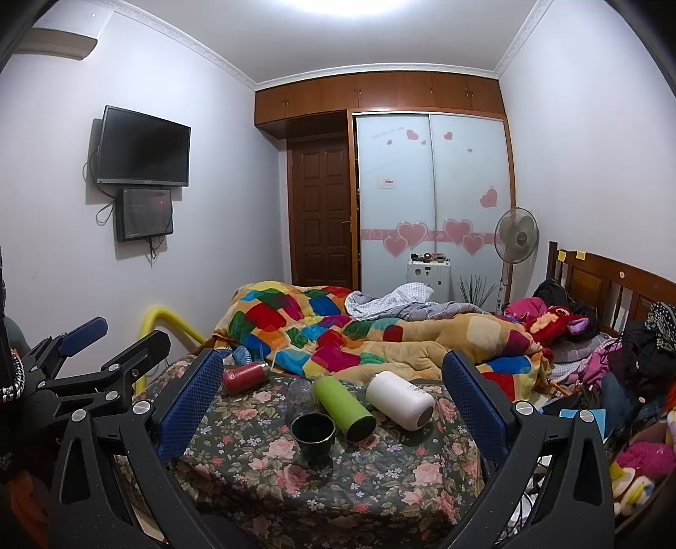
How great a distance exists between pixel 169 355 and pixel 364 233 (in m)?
1.90

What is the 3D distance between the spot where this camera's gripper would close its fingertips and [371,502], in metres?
0.36

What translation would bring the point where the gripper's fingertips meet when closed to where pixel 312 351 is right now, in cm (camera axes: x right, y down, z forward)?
(-6.9, 23.7, 84.2)

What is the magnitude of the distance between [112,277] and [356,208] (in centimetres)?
198.3

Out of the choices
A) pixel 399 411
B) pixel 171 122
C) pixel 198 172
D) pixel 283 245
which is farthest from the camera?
pixel 283 245

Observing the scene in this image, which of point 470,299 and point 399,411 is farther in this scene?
point 470,299

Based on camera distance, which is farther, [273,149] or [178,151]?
[273,149]

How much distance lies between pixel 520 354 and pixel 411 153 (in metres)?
1.95

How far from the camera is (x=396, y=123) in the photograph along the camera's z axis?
6.694 ft

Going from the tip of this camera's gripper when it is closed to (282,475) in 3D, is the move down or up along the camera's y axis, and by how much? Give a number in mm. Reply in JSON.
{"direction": "down", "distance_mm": 302}

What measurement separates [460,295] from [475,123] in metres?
1.63

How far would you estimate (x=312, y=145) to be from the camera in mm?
2862

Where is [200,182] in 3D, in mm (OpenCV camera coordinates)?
(-973, -732, 1710)

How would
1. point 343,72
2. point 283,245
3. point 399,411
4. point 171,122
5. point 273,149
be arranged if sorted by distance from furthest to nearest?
point 283,245, point 273,149, point 343,72, point 171,122, point 399,411

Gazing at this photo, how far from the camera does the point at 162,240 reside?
1397 mm

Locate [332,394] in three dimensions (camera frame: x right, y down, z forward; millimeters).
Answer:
(5, 236, 502)

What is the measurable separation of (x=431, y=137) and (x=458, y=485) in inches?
96.16

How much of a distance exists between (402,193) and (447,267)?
0.78 m

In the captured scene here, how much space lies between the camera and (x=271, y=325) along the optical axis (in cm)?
102.9

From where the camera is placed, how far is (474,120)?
1811mm

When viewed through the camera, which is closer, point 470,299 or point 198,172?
point 198,172

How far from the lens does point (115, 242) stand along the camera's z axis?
1.05 metres

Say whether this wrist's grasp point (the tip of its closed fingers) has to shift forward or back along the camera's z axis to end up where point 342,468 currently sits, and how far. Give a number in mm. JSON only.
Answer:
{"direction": "forward", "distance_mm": 238}

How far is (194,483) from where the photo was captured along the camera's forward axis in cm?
35.4

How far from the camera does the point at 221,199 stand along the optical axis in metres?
1.99

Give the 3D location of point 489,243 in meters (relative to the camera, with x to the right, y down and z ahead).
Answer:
(1.449, -0.330, 2.041)

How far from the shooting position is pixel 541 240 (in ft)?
4.80
